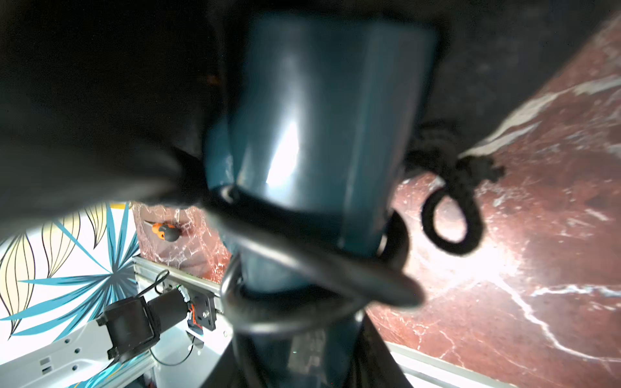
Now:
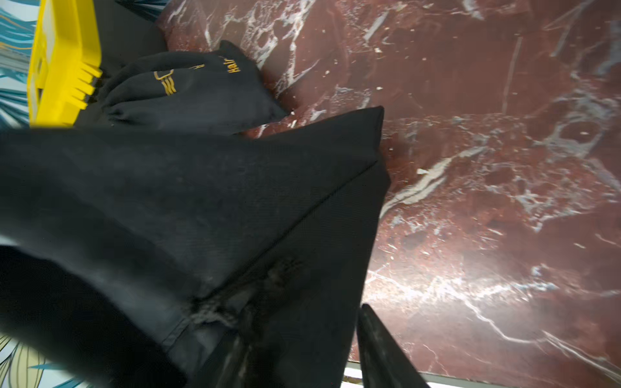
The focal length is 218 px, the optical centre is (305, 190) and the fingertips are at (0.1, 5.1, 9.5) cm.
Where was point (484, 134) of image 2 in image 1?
out of view
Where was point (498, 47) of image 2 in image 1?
out of view
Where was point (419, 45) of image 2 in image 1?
out of view
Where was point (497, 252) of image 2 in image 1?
[588, 243]
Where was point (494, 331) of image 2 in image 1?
[544, 336]
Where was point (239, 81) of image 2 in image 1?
out of view
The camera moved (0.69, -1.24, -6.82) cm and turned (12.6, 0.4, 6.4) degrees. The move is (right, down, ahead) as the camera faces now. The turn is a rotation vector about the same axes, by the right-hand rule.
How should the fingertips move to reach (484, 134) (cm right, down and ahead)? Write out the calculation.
Same point in image 1: out of view, so can't triangulate
Estimated depth ≈ 20.3 cm
Right of the camera ≈ 16.8 cm
Down from the camera ≈ -4.9 cm
From the fingertips = (right, down, depth) - fingertips = (16.8, -4.9, 20.3) - (0.1, 5.1, 9.5) = (16.7, -10.0, 10.8) cm
Between the fingers? no
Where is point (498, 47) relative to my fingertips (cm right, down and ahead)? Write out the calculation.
Same point in image 1: out of view, so can't triangulate
Estimated depth ≈ 19.5 cm
Right of the camera ≈ 17.4 cm
Down from the camera ≈ -12.0 cm
From the fingertips = (right, down, depth) - fingertips = (17.4, -12.0, 19.5) - (0.1, 5.1, 9.5) = (17.3, -17.1, 10.0) cm
Between the fingers? no
